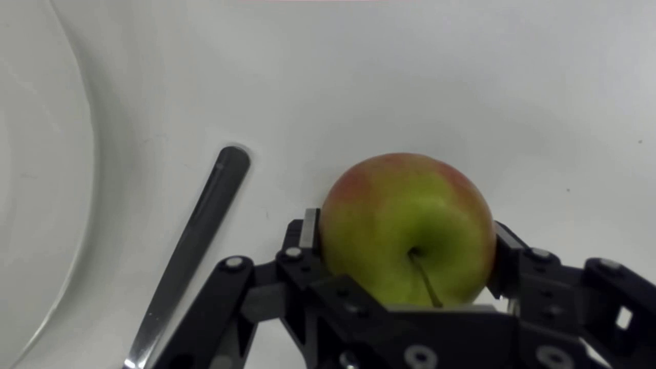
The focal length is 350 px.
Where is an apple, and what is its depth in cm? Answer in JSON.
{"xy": [406, 223], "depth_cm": 12.5}
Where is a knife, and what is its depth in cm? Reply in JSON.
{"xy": [231, 165], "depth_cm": 17.2}
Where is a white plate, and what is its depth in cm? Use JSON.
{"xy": [46, 132], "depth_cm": 15.5}
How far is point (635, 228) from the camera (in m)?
0.184
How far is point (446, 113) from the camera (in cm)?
17.5
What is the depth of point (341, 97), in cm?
17.3
